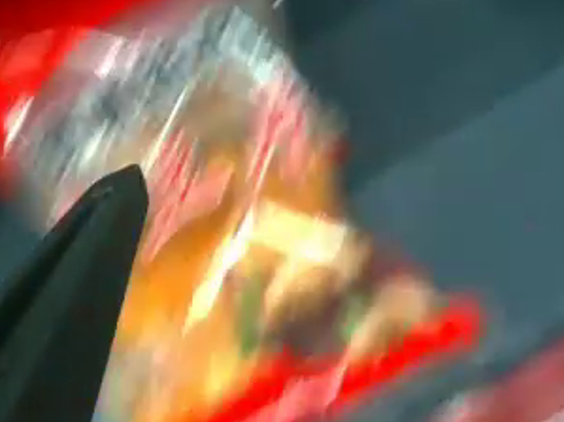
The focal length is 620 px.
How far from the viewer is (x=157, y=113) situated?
0.28 metres

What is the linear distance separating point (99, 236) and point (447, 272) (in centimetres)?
22.4

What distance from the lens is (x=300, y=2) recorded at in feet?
1.45

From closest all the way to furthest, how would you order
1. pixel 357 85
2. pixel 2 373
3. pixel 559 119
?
pixel 2 373 < pixel 559 119 < pixel 357 85

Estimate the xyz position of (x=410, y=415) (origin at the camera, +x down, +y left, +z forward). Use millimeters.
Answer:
(88, -55, 263)

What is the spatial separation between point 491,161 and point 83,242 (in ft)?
0.89

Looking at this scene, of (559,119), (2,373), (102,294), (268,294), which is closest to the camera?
(2,373)

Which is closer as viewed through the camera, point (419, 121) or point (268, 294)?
point (268, 294)

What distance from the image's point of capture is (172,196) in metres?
0.27

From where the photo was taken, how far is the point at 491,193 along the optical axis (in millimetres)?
322

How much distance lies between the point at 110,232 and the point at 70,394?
0.098 ft

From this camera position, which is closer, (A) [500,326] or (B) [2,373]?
(B) [2,373]

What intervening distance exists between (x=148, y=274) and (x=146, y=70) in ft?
0.29

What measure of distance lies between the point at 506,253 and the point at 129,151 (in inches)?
7.22

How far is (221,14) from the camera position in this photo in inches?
10.89

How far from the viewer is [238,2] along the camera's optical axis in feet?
0.92

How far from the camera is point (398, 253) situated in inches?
12.56

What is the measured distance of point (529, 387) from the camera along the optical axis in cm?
25.5

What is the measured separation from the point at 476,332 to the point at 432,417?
4.3cm

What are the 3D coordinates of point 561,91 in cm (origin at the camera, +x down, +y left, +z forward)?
(-6.9, -16.2, 34.7)

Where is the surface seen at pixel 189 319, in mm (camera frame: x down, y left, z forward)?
(45, 38, 264)

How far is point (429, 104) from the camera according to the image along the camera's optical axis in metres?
0.38

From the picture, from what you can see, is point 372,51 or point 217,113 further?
point 372,51
